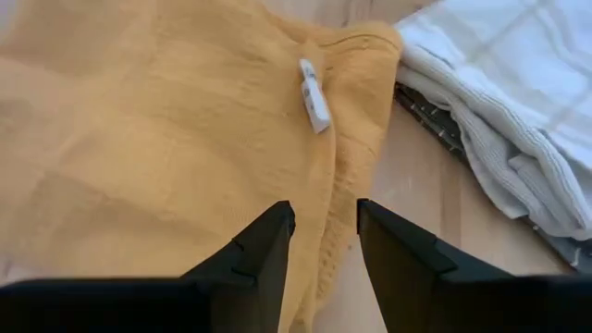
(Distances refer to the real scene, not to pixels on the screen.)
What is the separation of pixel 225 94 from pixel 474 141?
0.182 meters

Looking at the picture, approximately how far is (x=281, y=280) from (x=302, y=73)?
0.169 m

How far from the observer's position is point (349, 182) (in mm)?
192

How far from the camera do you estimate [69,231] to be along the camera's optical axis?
18.2cm

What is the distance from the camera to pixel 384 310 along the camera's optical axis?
8.3 cm

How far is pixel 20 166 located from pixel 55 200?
35 millimetres

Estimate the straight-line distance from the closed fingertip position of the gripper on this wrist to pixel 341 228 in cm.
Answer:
8.5

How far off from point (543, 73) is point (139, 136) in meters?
0.305

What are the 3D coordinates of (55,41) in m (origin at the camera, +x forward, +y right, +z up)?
(0.234, -0.190, 0.100)

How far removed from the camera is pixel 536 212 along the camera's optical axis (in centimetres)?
20.1

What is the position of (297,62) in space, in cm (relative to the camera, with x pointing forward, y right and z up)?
(22.9, 0.2, 8.0)

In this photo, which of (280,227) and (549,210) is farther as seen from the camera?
(549,210)

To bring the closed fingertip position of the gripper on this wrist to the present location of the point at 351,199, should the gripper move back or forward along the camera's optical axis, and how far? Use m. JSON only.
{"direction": "forward", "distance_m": 0.082}

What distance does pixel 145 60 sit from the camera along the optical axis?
230 millimetres

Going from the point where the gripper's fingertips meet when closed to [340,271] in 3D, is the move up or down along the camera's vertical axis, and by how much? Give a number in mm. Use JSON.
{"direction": "down", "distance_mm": 49}

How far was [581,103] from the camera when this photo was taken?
21.9 cm

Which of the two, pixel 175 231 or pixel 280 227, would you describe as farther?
pixel 175 231

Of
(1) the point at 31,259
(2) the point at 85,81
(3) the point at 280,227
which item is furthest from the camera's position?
(2) the point at 85,81

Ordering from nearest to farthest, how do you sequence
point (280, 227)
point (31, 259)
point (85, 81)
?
1. point (280, 227)
2. point (31, 259)
3. point (85, 81)

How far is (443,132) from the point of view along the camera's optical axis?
23.3 cm

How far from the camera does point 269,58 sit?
23.2cm

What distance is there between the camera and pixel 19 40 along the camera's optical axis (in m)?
0.234

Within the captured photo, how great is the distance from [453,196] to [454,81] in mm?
84

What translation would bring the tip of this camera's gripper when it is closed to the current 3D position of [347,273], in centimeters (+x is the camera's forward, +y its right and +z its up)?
(8.7, 2.4, -5.1)

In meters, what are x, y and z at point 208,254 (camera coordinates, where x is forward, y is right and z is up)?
(0.182, -0.053, -0.053)

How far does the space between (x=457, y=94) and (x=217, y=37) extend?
0.188 m

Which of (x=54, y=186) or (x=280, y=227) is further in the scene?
(x=54, y=186)
